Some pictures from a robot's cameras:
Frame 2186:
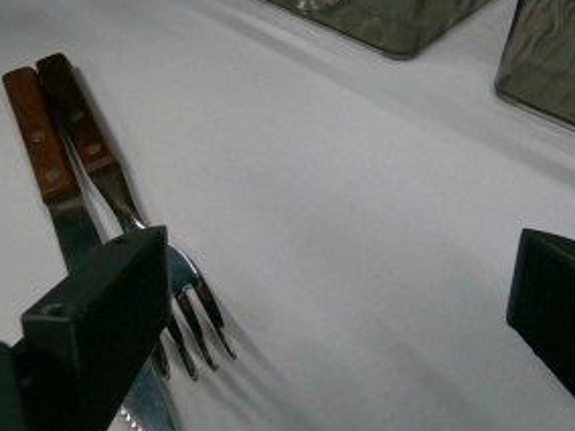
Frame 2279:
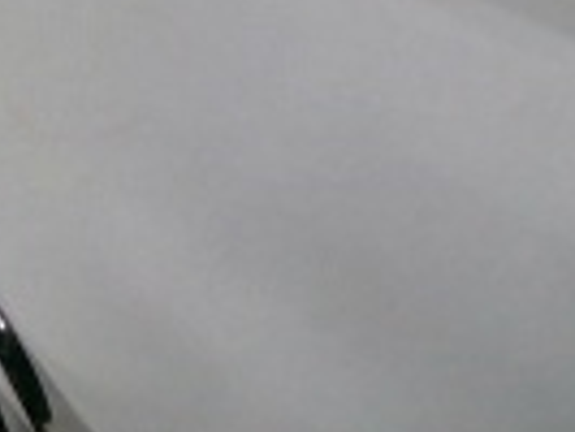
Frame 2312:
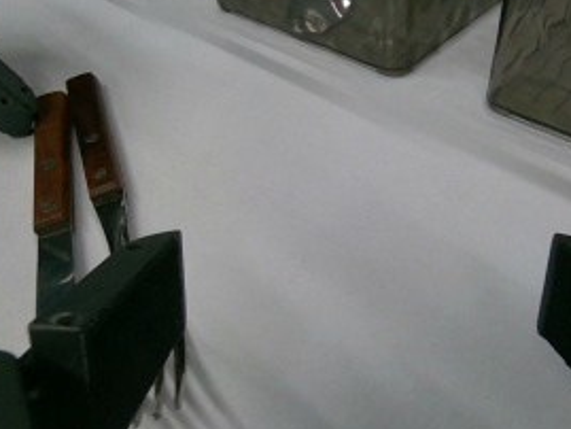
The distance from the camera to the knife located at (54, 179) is 195 mm.
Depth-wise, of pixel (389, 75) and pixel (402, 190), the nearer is pixel (402, 190).
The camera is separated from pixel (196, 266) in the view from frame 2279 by 159 mm.
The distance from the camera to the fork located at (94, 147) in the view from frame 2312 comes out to 208 mm.
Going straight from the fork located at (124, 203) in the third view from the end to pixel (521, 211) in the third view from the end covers 142 mm.
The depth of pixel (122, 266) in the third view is 80 mm.
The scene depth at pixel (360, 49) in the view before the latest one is 188 mm.
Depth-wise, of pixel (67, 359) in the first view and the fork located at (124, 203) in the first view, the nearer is pixel (67, 359) in the first view.
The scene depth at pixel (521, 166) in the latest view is 173 mm.
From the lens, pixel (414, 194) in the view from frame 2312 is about 171 mm away.
